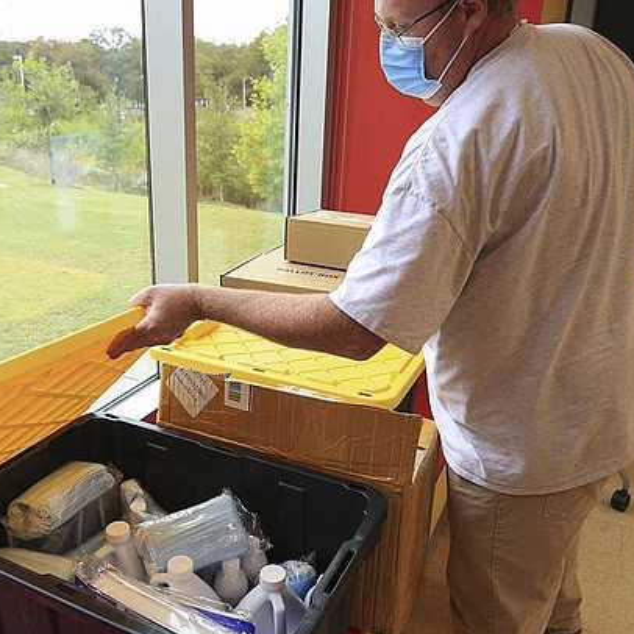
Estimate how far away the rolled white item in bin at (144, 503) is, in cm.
113.2
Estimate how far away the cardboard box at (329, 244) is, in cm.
173.7
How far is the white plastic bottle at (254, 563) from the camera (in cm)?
104.3
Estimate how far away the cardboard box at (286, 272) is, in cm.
163.7
